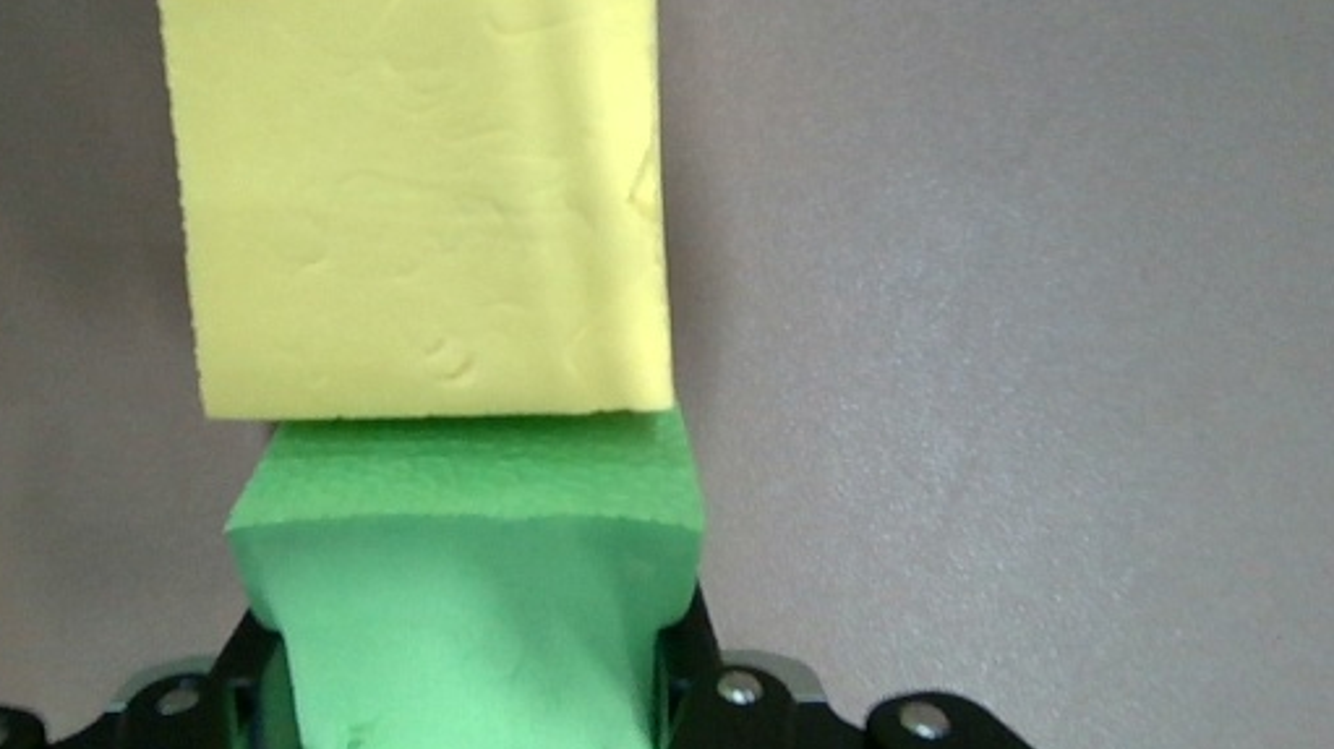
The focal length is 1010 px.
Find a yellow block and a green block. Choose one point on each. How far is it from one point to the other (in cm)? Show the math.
Yellow block: at (416, 142), depth ≈ 12.6 cm
Green block: at (468, 580), depth ≈ 12.4 cm
Gap in the image plane ≈ 5.5 cm
Depth gap = 12.6 − 12.4 = 0.2 cm
Distance = √(gap in the image plane² + depth gap²) = √(5.5² + 0.2²) = 5.5 cm
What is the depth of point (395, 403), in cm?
12.9
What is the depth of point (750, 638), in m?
0.195
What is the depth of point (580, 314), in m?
0.126
